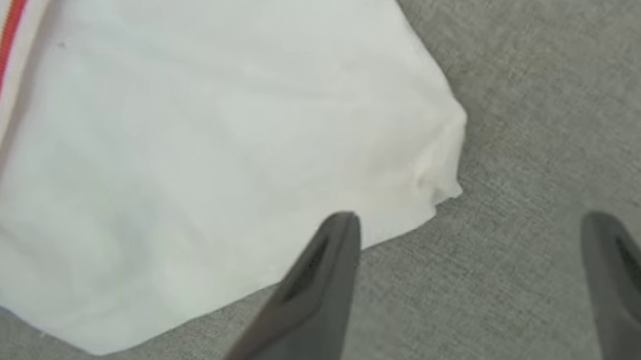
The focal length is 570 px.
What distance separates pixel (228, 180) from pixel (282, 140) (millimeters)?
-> 20 mm
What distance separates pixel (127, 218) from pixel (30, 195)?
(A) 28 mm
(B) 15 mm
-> (A)
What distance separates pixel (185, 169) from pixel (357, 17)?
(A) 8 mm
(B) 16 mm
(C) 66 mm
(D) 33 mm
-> (C)
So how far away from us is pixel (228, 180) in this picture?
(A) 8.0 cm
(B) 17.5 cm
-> (B)
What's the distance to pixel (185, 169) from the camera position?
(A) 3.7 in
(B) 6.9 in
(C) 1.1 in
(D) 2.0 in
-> (B)
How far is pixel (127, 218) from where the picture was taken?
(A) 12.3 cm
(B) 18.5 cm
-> (B)
